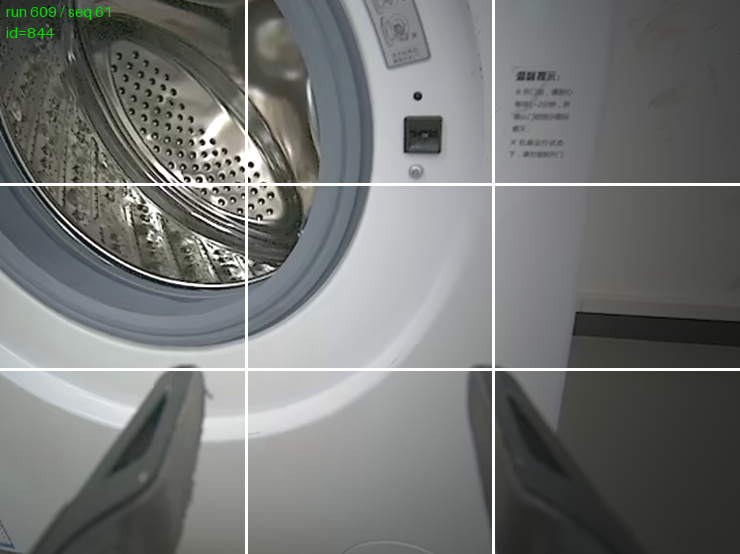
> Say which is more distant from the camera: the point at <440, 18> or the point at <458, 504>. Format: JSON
{"value": "point at <458, 504>"}
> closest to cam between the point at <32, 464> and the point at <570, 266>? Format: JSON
{"value": "point at <570, 266>"}
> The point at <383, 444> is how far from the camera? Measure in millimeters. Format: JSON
{"value_mm": 510}
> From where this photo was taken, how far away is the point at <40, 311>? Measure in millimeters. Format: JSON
{"value_mm": 541}
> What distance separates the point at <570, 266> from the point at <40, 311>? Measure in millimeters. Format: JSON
{"value_mm": 414}
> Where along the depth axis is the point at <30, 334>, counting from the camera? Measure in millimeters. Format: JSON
{"value_mm": 552}
